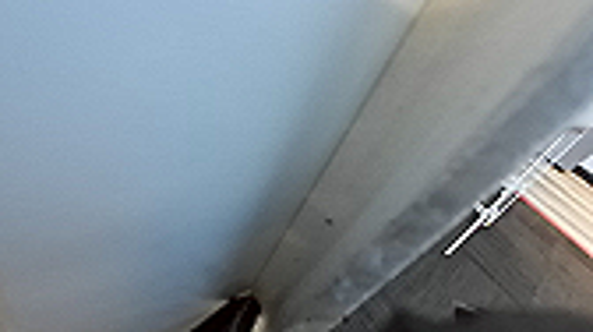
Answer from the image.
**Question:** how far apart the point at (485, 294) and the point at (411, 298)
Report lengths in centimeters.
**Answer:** 44.2 centimeters

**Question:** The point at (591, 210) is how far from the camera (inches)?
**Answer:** 98.7 inches

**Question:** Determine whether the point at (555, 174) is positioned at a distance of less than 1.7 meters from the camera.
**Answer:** no

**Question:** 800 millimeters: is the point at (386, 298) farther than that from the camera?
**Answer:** yes

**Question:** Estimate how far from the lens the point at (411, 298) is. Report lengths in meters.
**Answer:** 1.338 meters

